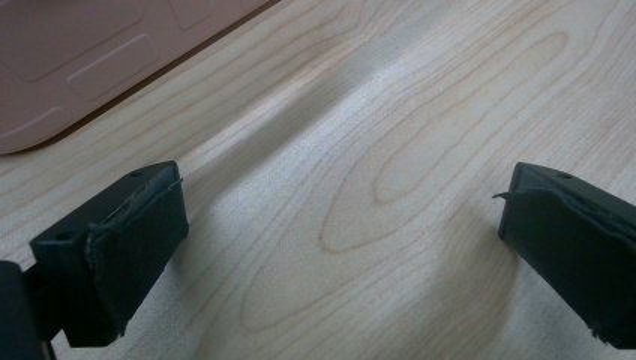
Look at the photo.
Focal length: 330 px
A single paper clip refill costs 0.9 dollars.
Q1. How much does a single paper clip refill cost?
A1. 0.9 dollars

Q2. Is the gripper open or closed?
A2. The gripper is open.

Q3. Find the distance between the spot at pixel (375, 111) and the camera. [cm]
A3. 11.7 centimetres.

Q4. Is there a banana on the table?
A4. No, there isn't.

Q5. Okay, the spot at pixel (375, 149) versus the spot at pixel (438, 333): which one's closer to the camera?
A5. The spot at pixel (438, 333).

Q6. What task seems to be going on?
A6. Unclear; the gripper is just over a table

